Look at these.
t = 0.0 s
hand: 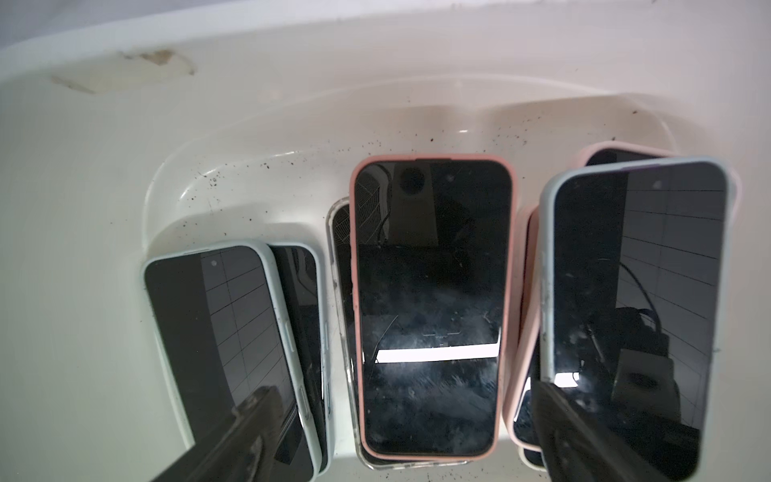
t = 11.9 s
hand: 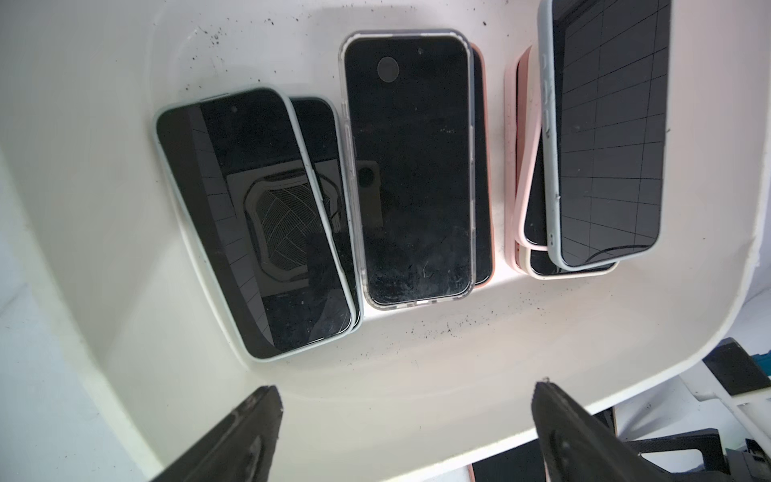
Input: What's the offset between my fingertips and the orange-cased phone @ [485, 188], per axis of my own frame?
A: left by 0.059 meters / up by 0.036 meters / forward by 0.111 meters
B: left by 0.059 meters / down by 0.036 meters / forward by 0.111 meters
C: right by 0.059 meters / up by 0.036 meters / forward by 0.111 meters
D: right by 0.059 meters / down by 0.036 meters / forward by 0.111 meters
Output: C: right by 0.059 meters / up by 0.036 meters / forward by 0.111 meters
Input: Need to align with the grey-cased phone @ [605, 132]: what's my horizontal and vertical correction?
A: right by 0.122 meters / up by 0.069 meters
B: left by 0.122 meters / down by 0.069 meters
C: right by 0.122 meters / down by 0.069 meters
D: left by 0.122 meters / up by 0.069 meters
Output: A: right by 0.122 meters / up by 0.069 meters
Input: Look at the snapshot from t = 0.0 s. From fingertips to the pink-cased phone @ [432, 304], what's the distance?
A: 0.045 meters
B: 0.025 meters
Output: A: 0.045 meters
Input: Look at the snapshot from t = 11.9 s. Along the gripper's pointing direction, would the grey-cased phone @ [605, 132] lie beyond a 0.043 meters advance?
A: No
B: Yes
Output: B: Yes
